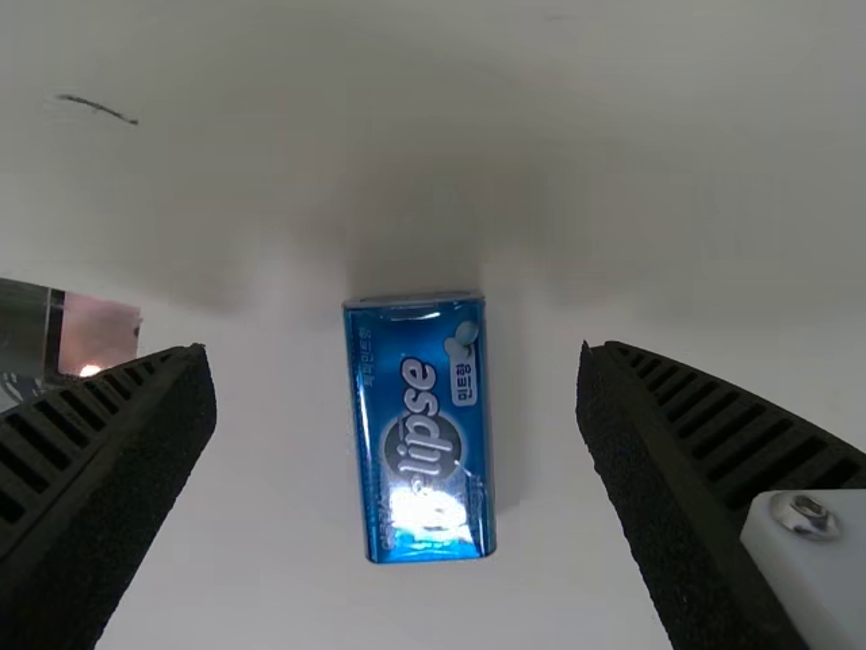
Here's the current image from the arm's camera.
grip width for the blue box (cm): 3.7
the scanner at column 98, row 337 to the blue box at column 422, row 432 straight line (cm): 10.7
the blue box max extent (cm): 7.5
